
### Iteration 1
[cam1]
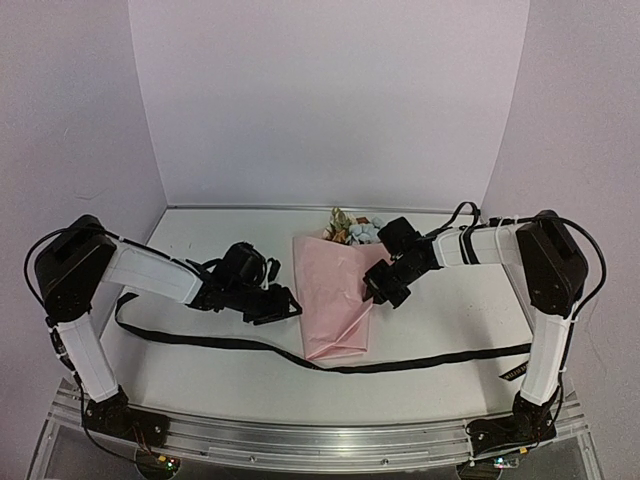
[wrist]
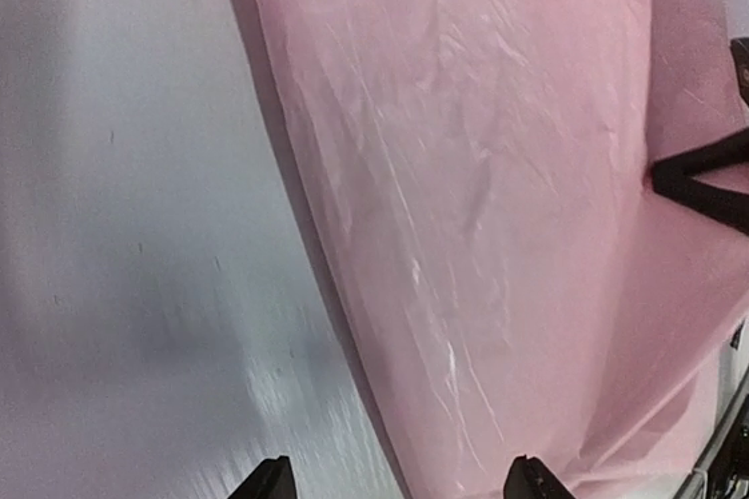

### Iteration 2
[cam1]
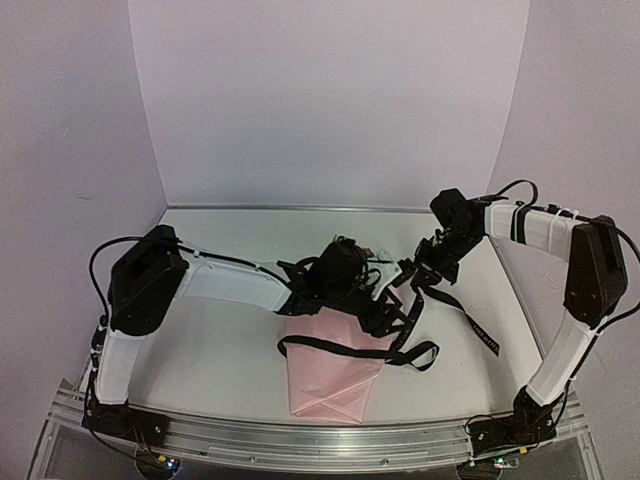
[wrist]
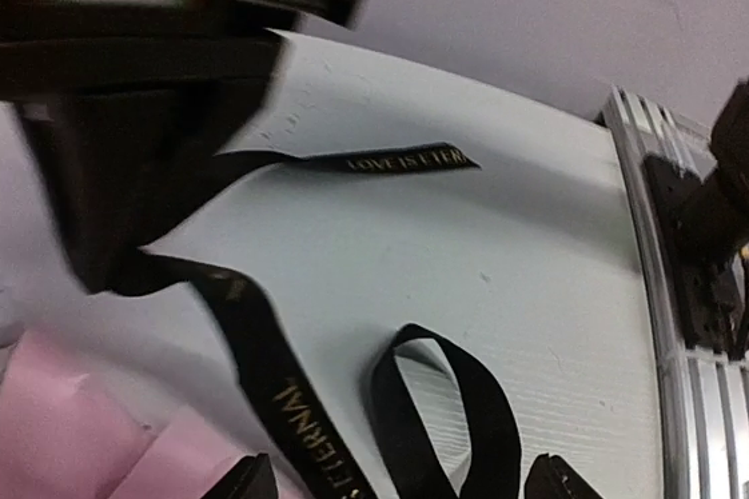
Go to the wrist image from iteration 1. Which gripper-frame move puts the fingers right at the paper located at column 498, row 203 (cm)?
Right by 3.4 centimetres, then up by 3.0 centimetres, then forward by 9.6 centimetres.
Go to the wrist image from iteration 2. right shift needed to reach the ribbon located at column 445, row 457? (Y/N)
Y.
